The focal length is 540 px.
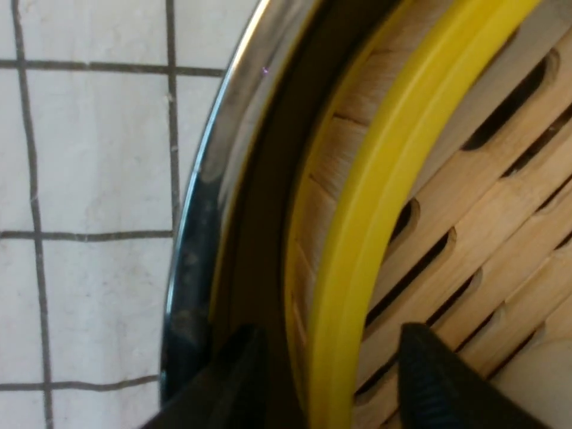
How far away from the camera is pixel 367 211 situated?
0.287 feet

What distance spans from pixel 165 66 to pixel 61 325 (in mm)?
83

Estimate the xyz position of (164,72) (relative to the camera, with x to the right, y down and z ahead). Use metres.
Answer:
(-0.035, -0.040, 0.157)

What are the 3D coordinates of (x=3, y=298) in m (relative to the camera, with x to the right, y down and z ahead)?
(-0.082, 0.025, 0.163)

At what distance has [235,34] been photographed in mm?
158

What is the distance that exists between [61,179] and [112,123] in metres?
0.022

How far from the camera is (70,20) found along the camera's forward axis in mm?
151

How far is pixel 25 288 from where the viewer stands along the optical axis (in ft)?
0.535

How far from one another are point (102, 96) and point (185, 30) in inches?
1.18

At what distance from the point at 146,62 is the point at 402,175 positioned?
0.097 m

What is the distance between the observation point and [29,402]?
0.556 feet

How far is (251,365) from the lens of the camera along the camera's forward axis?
0.325ft

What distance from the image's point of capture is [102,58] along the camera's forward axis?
0.154 metres

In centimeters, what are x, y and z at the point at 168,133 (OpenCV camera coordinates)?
(-3.4, -2.4, 16.0)

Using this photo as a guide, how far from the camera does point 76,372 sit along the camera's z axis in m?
0.170

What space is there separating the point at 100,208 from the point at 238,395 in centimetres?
9.2

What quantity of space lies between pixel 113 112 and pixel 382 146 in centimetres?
9.8

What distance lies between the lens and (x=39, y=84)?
6.03 inches
